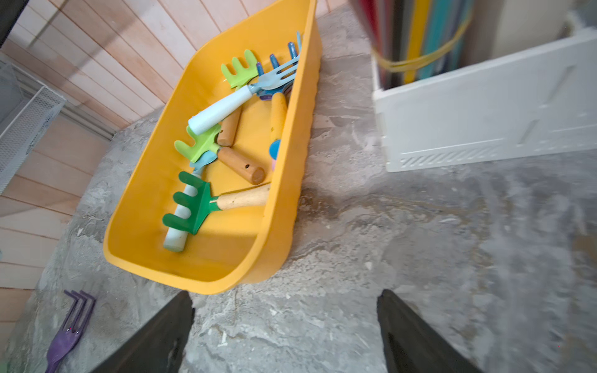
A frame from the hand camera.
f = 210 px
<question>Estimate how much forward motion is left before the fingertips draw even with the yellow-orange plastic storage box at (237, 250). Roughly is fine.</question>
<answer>12 cm</answer>
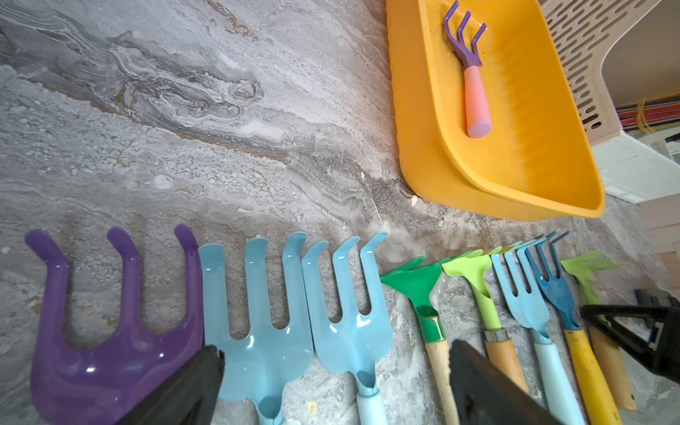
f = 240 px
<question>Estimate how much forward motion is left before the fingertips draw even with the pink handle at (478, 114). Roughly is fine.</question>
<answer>24 cm</answer>
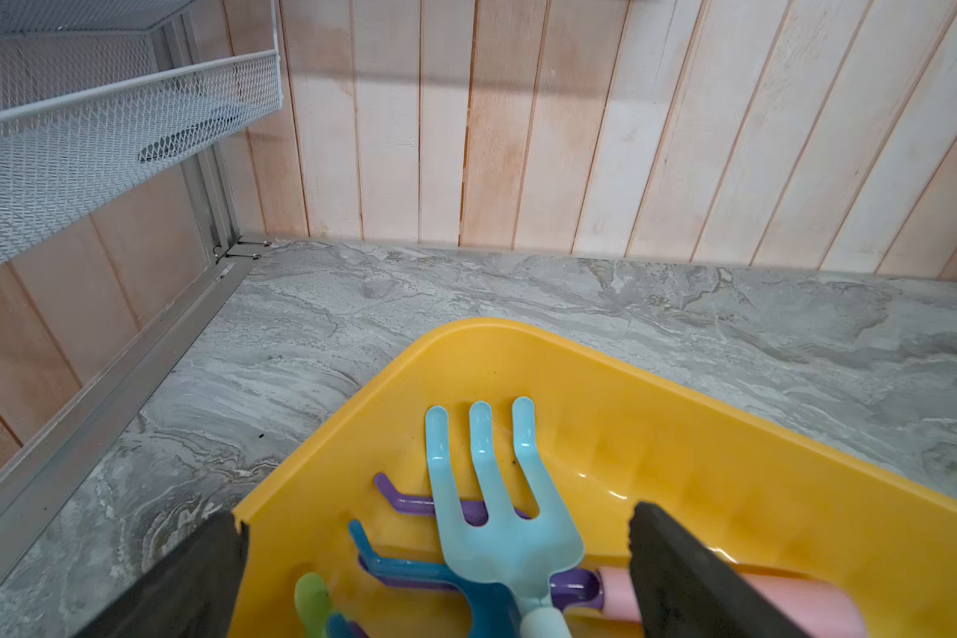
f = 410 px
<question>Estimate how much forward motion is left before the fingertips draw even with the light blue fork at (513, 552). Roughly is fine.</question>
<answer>5 cm</answer>
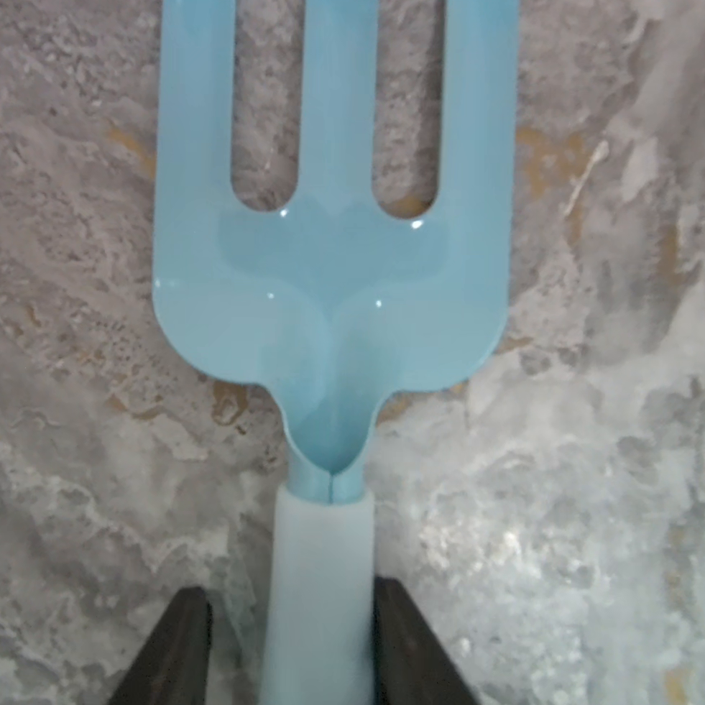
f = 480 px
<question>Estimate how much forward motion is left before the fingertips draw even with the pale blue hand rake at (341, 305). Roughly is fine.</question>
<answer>2 cm</answer>
